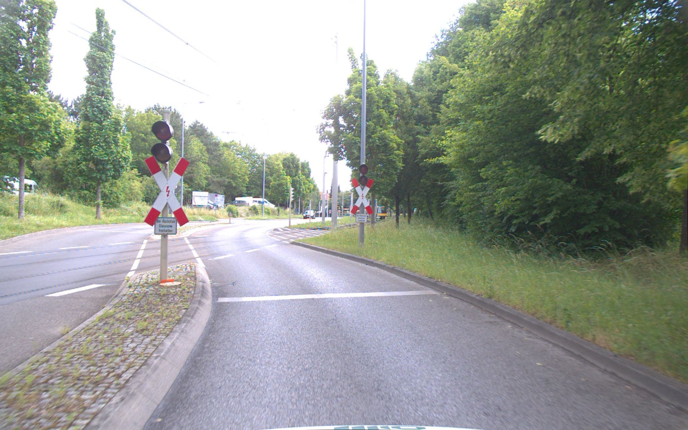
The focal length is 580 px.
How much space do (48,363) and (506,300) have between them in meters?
6.35

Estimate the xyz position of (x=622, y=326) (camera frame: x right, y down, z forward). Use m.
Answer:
(2.89, 1.16, 6.11)

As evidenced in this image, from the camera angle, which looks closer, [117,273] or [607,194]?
[117,273]

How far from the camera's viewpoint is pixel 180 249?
851 inches

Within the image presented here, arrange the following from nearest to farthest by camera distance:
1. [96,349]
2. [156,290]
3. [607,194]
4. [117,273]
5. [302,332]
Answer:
[96,349], [302,332], [156,290], [117,273], [607,194]

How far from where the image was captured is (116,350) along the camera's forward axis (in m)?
5.68

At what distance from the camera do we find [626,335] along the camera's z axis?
19.3 feet

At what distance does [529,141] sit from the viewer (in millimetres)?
15344

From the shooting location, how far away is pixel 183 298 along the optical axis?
9.20 meters

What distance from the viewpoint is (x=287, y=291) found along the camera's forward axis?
36.0 feet

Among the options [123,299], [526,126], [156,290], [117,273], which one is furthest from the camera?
[526,126]

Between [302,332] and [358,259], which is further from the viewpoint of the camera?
[358,259]

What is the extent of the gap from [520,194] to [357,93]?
1286 cm

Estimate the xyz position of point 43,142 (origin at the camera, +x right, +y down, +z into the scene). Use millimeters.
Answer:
(-14846, -3205, 28018)

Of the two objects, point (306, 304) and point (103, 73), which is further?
point (103, 73)

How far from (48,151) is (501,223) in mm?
22515

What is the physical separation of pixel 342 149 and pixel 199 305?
1969 centimetres

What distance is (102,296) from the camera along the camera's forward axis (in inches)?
411

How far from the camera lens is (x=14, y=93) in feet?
91.4

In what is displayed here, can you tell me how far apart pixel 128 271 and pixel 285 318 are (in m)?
7.55

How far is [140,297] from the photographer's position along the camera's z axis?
945cm

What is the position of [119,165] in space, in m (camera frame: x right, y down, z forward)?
(-15.26, -2.92, 38.29)

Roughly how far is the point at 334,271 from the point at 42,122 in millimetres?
20415
